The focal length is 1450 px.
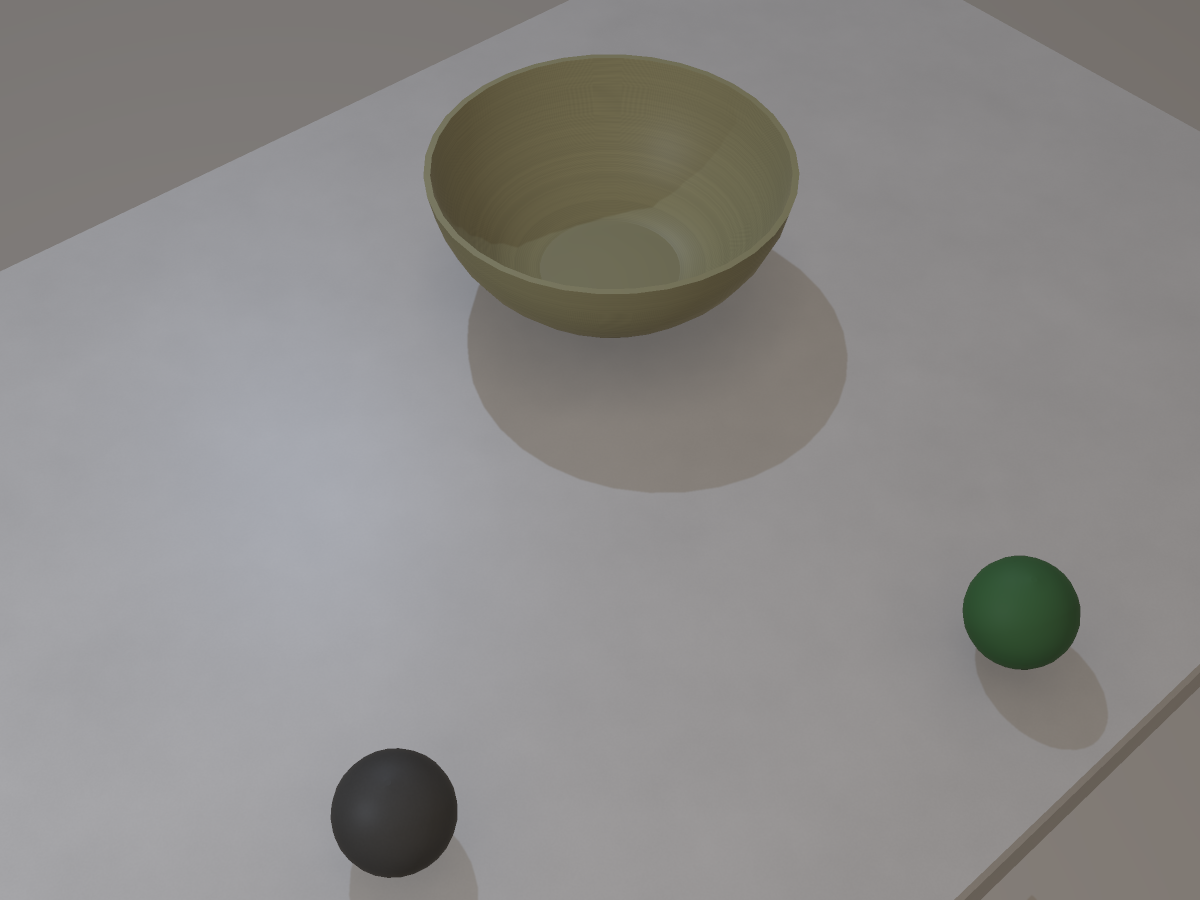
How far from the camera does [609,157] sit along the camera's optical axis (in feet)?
2.371

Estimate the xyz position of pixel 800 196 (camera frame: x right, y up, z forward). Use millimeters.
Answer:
(102, 129, 737)

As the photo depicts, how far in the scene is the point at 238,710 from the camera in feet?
1.786

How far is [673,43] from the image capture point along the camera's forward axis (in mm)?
823

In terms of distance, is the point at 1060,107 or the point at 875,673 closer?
the point at 875,673

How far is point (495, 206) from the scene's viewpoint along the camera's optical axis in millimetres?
700

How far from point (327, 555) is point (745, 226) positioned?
0.251 meters

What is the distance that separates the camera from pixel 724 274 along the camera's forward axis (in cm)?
60.8

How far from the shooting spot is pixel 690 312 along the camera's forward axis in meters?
0.623

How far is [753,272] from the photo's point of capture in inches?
25.06

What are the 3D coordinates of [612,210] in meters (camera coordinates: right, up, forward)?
(0.006, 0.119, 0.721)

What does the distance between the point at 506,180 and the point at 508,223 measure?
22mm

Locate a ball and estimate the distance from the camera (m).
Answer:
[394, 812], 0.474 m

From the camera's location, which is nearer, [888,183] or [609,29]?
[888,183]

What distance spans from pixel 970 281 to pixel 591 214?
0.187 meters

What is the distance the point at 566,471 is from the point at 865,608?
0.138 metres

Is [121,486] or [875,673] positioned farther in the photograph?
[121,486]

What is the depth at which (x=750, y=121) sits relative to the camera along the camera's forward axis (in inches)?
26.94
